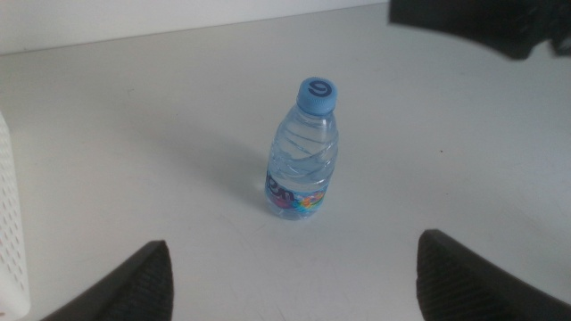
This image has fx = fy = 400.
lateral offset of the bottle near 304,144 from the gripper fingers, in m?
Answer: 0.013 metres to the right
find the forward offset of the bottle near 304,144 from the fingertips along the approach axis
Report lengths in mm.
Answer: approximately 221 millimetres
